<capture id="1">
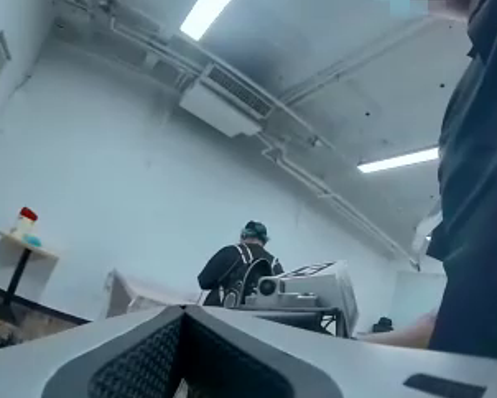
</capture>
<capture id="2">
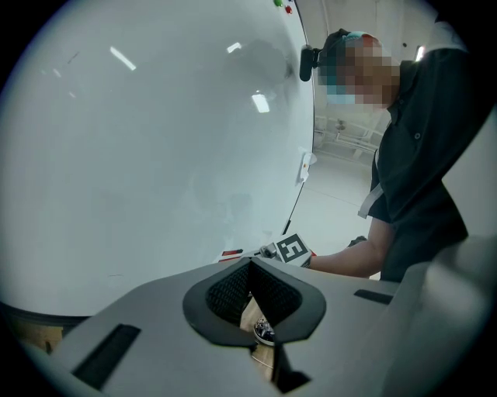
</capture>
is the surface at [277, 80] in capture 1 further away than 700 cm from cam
no

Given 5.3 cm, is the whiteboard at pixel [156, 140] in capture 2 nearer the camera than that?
no

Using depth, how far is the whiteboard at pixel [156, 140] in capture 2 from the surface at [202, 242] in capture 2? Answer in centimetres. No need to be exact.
The distance is about 15 cm.

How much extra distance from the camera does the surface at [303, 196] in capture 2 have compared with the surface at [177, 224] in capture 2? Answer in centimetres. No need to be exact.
Approximately 209 cm.

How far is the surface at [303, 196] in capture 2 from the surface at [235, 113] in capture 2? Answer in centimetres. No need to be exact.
approx 237 cm

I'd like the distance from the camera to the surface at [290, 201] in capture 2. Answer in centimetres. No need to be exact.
66 cm or so.

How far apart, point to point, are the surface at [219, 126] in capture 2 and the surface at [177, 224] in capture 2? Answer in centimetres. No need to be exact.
About 12 cm.

